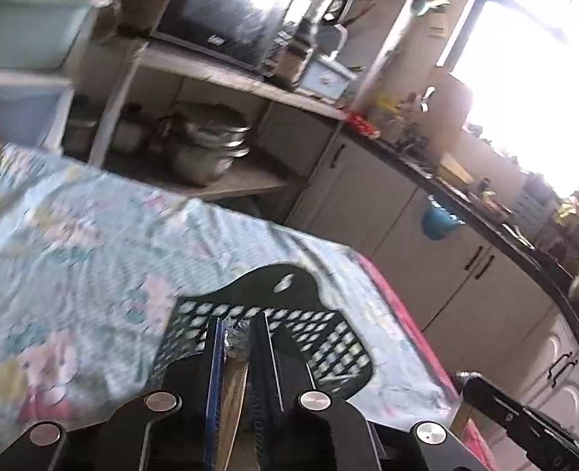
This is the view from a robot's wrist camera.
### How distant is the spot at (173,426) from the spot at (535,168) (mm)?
approximately 2289 mm

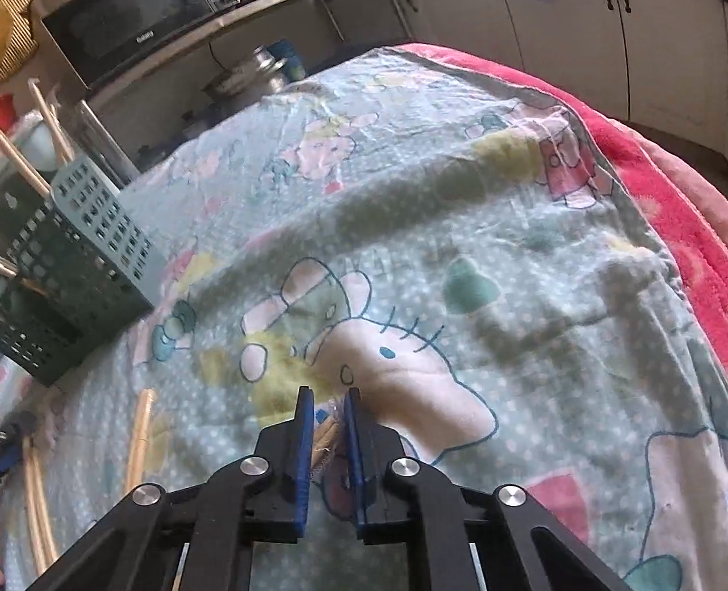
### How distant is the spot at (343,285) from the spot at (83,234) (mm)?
approximately 168 mm

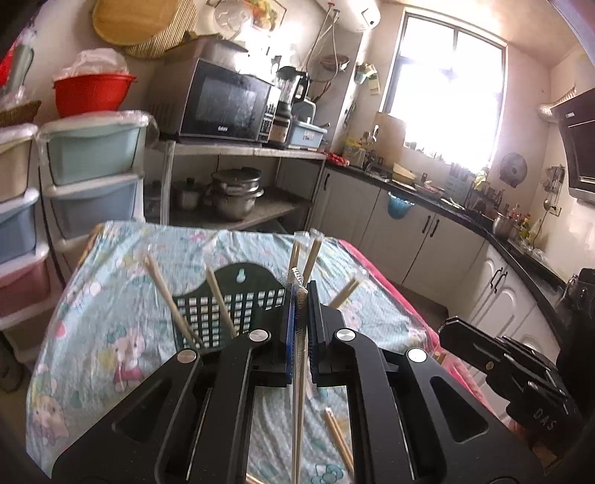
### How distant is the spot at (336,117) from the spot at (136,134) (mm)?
approximately 1583 mm

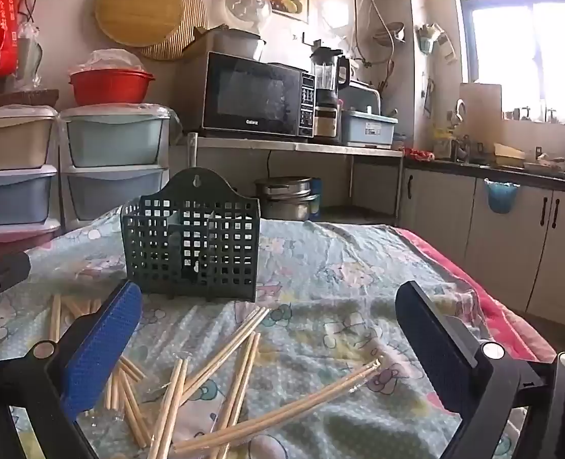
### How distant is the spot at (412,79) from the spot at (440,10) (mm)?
approximately 692 mm

